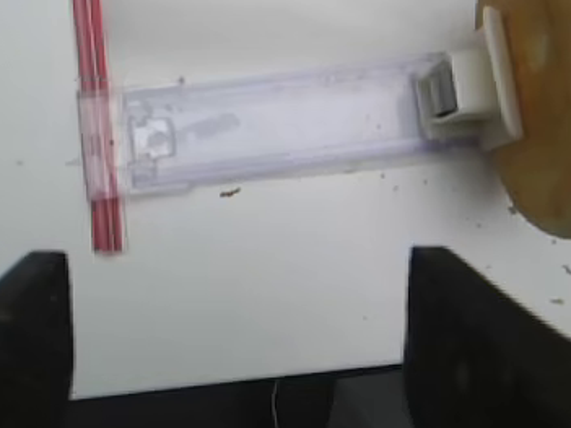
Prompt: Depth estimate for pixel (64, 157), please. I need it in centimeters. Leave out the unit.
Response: 27.9

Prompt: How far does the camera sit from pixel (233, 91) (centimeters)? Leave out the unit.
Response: 28.3

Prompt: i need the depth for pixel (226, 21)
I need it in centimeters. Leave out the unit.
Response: 28.3

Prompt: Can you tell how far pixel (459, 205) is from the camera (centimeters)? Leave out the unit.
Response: 28.8

